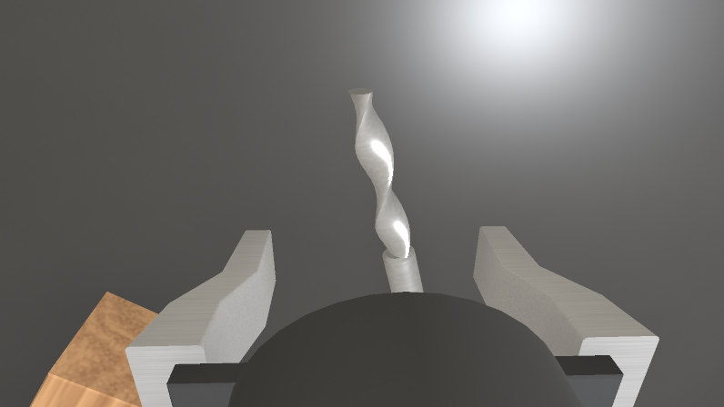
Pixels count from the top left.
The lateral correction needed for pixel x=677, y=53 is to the right.
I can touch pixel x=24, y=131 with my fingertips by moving 4.3 inches left, 1.6 inches up and 0.4 inches forward.
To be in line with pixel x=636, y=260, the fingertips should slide 4.0 inches right.
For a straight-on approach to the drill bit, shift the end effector 0.2 inches right and 0.7 inches up.
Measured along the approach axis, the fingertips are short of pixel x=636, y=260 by 0.7 inches.
